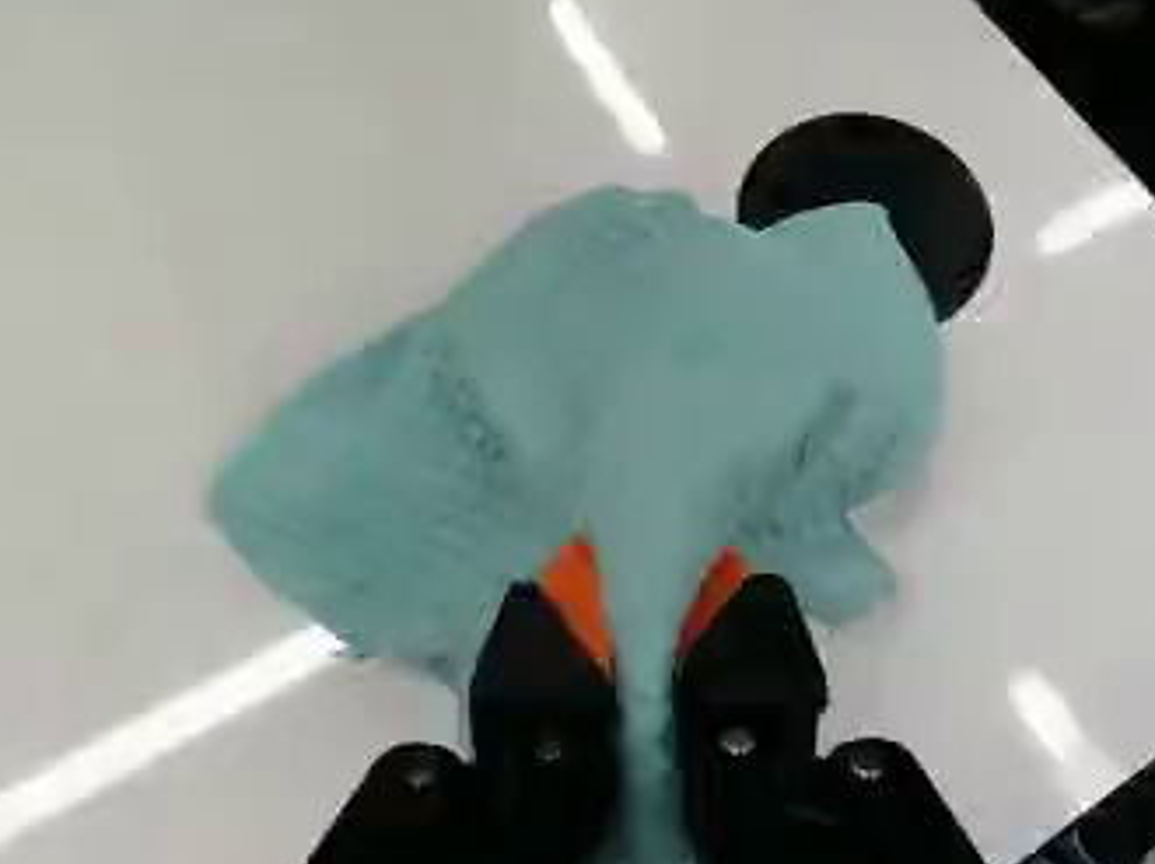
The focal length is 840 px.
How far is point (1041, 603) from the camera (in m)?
0.251
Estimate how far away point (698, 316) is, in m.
0.191
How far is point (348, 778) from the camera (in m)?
0.231
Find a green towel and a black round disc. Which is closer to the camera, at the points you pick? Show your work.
Green towel: pixel (659, 379), depth ≈ 18.0 cm
Black round disc: pixel (838, 159), depth ≈ 30.0 cm
Compare the depths: 18.0 < 30.0
Closer: green towel
